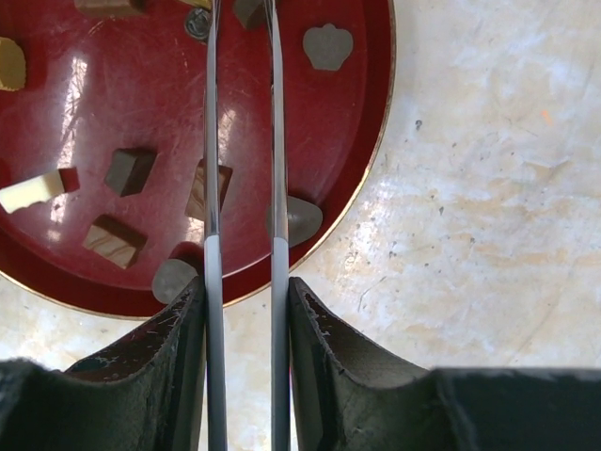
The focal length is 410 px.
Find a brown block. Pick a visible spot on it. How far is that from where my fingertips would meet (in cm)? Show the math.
Where the fingertips would meet: pixel (250, 285), depth ≈ 14.9 cm
Brown block: pixel (112, 240), depth ≈ 26.0 cm
Ahead = object depth − fingertip depth = 26.0 − 14.9 = 11.1 cm
Right of the fingertips ≈ -9.1 cm
Down from the fingertips ≈ -1.3 cm
Distance = √(ahead² + right² + down²) = √(11.1² + (-9.1)² + (-1.3)²) = 14.4 cm
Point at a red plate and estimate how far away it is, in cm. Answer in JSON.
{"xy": [109, 98], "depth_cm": 25.1}
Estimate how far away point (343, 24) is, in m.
0.232
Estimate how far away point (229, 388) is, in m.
0.304
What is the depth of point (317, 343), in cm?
8.6
